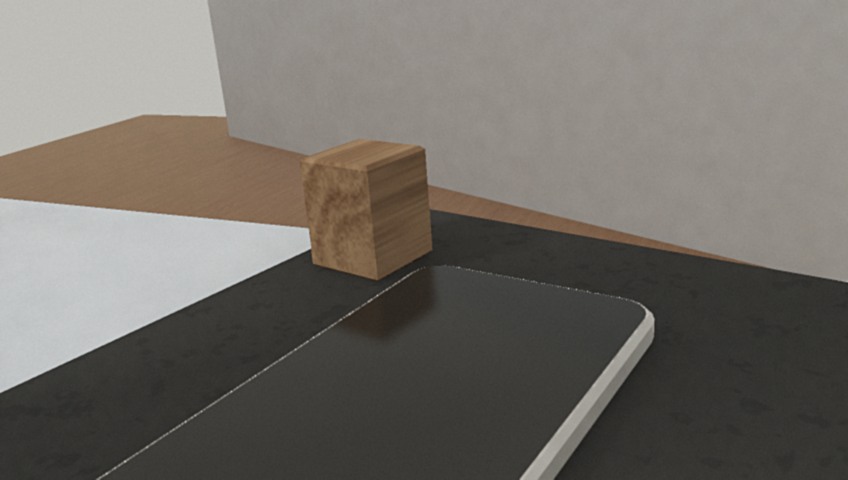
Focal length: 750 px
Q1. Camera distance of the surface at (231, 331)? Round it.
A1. Its depth is about 22 centimeters.

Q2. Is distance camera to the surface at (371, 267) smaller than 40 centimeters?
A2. Yes

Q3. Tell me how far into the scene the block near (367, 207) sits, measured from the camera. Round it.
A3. Maybe 24 centimeters.

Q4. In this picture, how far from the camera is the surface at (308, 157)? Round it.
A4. Roughly 25 centimeters from the viewpoint.

